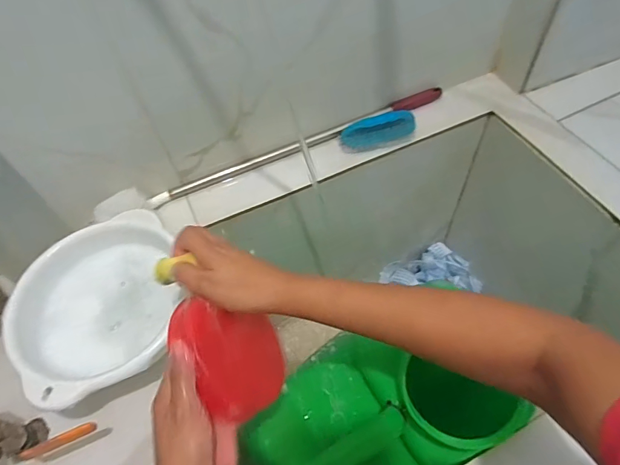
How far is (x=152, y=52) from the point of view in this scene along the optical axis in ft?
1.619

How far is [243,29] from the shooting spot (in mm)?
512

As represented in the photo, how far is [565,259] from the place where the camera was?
2.295ft

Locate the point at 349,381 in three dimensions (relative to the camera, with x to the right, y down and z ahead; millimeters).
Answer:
(46, 173, 502)

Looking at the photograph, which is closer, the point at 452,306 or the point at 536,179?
the point at 452,306

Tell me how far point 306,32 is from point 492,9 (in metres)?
0.341

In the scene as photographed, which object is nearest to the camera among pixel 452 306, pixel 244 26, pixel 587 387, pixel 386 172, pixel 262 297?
pixel 587 387

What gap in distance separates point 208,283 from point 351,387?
234 mm

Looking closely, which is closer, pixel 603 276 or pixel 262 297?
pixel 262 297

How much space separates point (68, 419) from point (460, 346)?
0.445 meters

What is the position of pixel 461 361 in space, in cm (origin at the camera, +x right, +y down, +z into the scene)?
(11.6, 9.8, 32.6)

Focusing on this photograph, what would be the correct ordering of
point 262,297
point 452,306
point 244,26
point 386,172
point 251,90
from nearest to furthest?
point 452,306 → point 262,297 → point 244,26 → point 251,90 → point 386,172

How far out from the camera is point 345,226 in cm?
87.7

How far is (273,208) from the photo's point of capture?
67.8 centimetres

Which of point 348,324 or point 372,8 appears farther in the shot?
point 372,8

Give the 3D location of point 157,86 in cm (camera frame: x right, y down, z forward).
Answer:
(-19.4, -18.7, 52.8)

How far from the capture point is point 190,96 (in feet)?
1.799

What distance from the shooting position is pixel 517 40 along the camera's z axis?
2.190 ft

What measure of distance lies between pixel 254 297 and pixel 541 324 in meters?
0.218

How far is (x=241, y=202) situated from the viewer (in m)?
0.646

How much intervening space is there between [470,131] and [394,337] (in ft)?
1.801

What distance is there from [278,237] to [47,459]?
1.366 ft

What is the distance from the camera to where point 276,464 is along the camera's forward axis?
457mm
